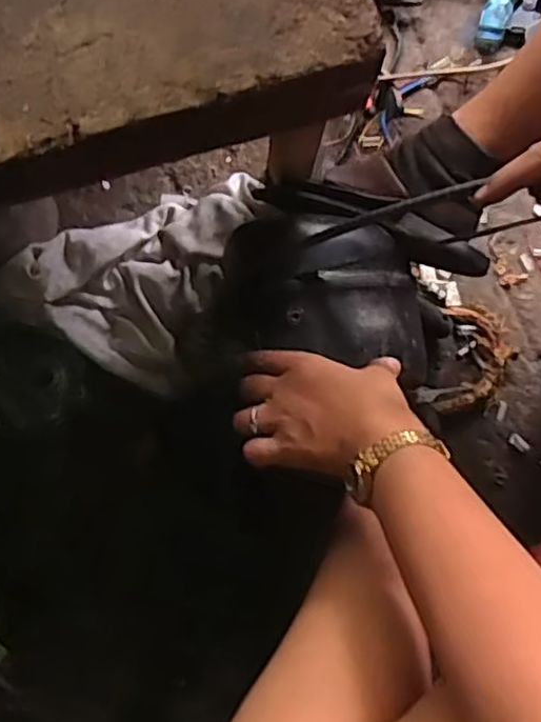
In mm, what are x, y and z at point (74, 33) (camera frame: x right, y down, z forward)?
(-126, -210, 393)

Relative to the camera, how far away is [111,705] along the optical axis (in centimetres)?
67.9

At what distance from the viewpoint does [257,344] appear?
56.0cm

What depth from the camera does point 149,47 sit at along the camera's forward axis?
0.395m

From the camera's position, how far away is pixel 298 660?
1.358ft

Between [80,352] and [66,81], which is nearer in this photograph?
[66,81]

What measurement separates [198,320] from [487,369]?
0.301 metres

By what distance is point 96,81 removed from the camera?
15.39 inches

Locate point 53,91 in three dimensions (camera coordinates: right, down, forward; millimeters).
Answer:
(-136, -170, 390)

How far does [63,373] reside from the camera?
0.664 meters

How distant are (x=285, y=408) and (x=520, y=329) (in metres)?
0.354

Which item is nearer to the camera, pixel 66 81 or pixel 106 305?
pixel 66 81

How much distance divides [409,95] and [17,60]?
493 millimetres

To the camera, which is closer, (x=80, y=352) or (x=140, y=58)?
(x=140, y=58)

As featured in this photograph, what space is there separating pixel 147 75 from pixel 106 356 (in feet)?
1.136

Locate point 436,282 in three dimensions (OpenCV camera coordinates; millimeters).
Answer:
(175, -89, 715)

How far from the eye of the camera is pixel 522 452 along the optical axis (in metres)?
0.707

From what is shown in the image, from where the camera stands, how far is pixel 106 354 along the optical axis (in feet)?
2.237

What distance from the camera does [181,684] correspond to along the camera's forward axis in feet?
2.231

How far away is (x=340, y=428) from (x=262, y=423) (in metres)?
0.067

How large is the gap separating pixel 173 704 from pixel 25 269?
0.434 metres
